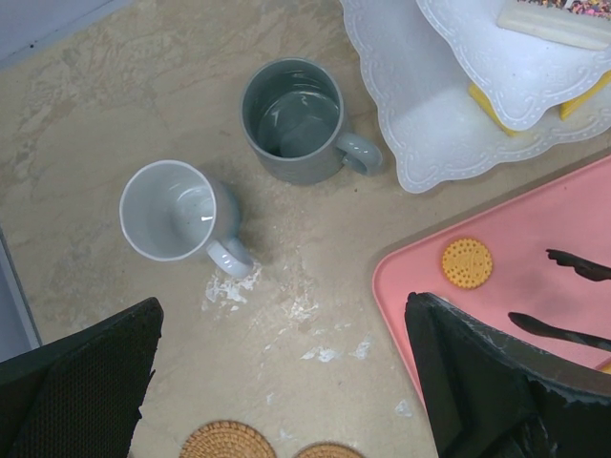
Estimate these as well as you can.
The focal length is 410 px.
In a horizontally flipped copy of this image, which side of the white mug at (179, 217) would the grey mug at (304, 142) be on, right or left?
Answer:
left
If someone wants the gripper to back off from the white mug at (179, 217), which way, left or right, should they move it in the camera's view?
Answer:
right
If you spun the picture half a turn, which of the grey mug at (304, 142) or the white mug at (179, 217) would sit higher in the frame?
Answer:
the white mug
If a horizontal line swept up the image from its bottom edge, which would it touch first, the grey mug at (304, 142) or the white mug at (179, 217)?
Answer:
the white mug
